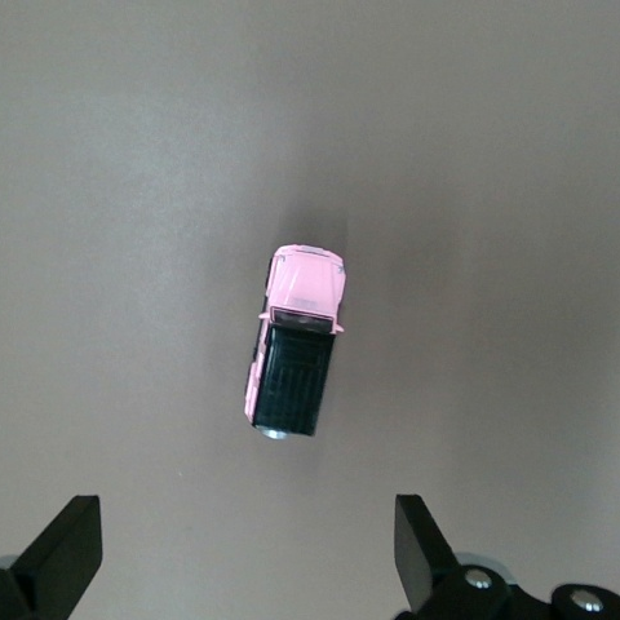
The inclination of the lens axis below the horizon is 78°.
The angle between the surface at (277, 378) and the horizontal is 4°.
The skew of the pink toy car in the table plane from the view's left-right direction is 77°.
